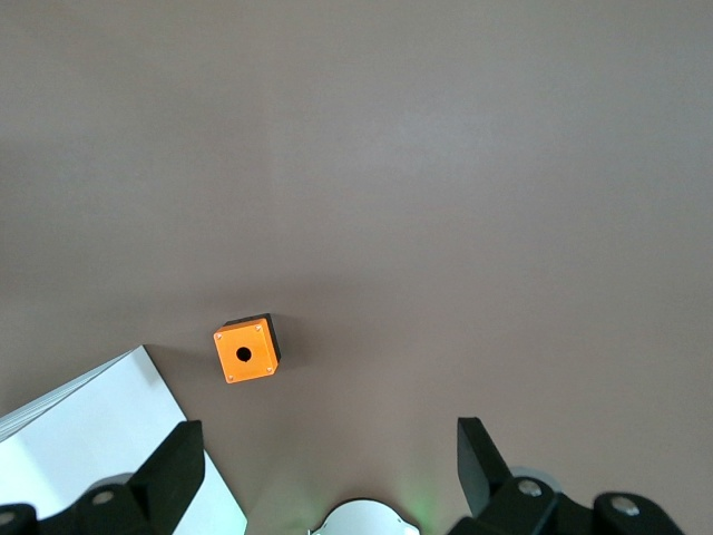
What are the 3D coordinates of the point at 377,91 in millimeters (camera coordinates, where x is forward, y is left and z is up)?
(618, -26, 255)

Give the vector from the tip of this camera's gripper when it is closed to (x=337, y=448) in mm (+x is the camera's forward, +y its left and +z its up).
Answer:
(546, 26, -237)

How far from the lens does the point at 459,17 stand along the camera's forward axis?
0.600m

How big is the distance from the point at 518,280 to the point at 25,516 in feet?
2.136

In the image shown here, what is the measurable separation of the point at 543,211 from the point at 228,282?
19.25 inches

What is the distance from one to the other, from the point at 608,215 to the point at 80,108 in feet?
2.618

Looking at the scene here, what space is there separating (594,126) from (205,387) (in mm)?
716

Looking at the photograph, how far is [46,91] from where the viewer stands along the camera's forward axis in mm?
619

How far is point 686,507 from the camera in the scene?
725 millimetres

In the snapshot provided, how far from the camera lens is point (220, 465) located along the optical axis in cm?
71.5

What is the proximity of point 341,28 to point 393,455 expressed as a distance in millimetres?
662

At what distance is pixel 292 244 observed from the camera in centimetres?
65.5

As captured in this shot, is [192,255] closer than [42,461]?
No

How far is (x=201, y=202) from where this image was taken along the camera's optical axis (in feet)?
2.115

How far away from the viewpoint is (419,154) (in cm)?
63.2

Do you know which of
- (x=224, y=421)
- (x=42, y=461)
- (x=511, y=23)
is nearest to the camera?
(x=42, y=461)

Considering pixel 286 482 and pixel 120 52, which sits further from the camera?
pixel 286 482

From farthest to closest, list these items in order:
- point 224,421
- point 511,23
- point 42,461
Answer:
point 224,421, point 511,23, point 42,461

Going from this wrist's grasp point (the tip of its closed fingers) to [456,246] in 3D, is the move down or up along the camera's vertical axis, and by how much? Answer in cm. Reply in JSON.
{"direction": "up", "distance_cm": 9.4}

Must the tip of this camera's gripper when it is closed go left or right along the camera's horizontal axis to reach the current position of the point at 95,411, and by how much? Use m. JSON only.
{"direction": "left", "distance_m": 0.305}

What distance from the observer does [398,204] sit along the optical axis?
644 mm

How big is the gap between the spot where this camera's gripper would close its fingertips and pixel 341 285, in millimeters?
502

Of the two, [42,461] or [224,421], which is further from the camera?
[224,421]

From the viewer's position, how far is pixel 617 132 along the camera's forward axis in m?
0.625

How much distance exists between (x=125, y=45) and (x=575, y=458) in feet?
3.104

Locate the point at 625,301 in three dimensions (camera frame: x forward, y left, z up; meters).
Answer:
(0.667, -0.416, -0.050)

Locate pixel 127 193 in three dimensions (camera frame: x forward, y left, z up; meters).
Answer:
(0.642, 0.347, 0.114)
